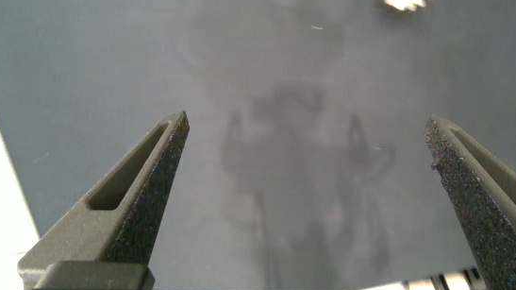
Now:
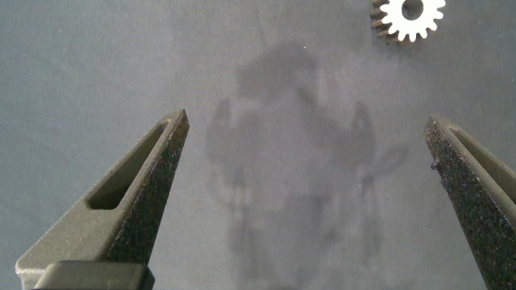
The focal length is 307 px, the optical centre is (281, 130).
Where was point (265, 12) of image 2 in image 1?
[277, 0]
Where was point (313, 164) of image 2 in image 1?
[331, 134]
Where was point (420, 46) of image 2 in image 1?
[417, 17]
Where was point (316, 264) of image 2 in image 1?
[342, 232]
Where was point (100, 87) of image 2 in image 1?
[137, 78]
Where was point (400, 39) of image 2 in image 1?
[399, 9]
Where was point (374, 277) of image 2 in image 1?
[399, 241]
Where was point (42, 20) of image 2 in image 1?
[87, 24]
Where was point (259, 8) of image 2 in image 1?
out of view
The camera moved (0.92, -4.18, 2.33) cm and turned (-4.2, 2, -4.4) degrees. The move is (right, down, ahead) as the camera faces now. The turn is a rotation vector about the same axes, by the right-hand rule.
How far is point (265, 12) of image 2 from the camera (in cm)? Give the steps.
In image 1: (277, 0)
Lens distortion: small
Corrected for the turn = (277, 0) rotated by (4.2, -2, 4.4) degrees = (277, -28)
Shift in y = -28 - 12 = -40 px
Pixels from centre = -28 - 130 = -158 px
Depth = (focal length * move down - pixels from centre * move ahead) / shift = (307 * (-4.18) - (-158) * 2.33) / (-40) = (-1283.26 - (-368.14)) / (-40) = -915.12 / (-40) = 22.9 cm
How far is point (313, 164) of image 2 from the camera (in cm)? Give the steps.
In image 1: (331, 134)
Lens distortion: small
Corrected for the turn = (331, 134) rotated by (4.2, -2, 4.4) degrees = (321, 115)
Shift in y = 115 - 164 = -49 px
Pixels from centre = 115 - 130 = -15 px
Depth = (focal length * move down - pixels from centre * move ahead) / shift = (307 * (-4.18) - (-15) * 2.33) / (-49) = (-1283.26 - (-34.95)) / (-49) = -1248.31 / (-49) = 25.5 cm
